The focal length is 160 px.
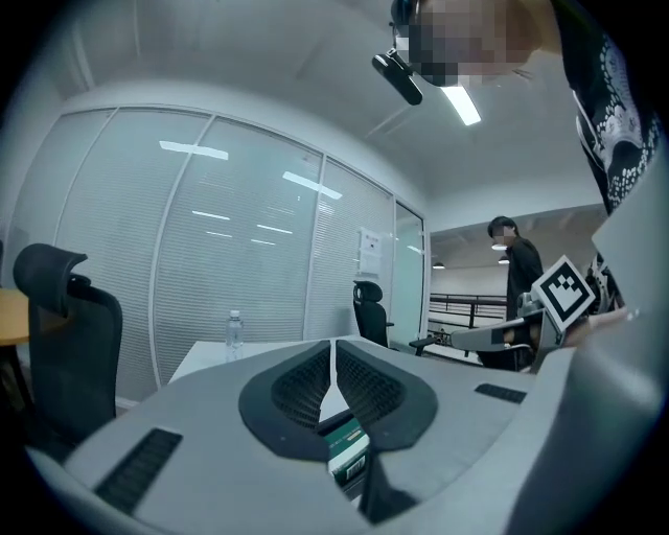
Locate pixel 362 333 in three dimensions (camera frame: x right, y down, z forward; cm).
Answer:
(24.5, 58.7, 127.7)

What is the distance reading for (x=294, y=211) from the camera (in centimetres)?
119.2

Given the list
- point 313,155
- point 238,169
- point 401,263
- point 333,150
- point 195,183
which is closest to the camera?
point 195,183

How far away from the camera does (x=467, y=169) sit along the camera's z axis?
200.2cm

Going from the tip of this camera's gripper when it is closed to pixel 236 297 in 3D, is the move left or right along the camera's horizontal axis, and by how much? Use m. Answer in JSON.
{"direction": "left", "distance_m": 0.645}

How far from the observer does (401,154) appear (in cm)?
224.1

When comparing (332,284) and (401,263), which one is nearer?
(332,284)

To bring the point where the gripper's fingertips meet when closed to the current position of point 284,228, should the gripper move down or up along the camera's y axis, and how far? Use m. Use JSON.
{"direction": "up", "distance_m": 0.335}

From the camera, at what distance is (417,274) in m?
2.268

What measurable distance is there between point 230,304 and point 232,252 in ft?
1.129

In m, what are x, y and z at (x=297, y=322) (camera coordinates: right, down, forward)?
(-0.277, 0.437, 1.153)

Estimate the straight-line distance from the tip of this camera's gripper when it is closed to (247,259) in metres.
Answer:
1.062

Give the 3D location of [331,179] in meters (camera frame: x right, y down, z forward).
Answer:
(-0.016, -0.840, 1.418)

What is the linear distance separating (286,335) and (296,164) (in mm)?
1418

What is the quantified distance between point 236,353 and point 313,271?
85.9 centimetres

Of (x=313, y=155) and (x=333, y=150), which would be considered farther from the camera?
(x=333, y=150)

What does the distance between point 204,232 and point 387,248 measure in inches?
68.77

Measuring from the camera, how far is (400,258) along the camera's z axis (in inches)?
78.87

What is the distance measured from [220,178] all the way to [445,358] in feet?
11.380

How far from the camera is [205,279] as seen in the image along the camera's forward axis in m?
0.833

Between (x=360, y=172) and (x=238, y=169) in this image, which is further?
(x=360, y=172)

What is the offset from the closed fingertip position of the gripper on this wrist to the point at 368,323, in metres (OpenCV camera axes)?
(0.259, 0.391, 1.040)

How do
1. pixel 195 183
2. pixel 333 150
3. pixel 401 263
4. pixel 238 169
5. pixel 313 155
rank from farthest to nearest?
pixel 401 263 > pixel 333 150 > pixel 313 155 > pixel 238 169 > pixel 195 183

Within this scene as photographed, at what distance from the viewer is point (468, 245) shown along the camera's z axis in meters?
3.799

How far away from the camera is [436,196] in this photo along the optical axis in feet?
8.150

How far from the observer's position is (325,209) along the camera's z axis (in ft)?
4.444

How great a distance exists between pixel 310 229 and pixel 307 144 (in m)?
0.847
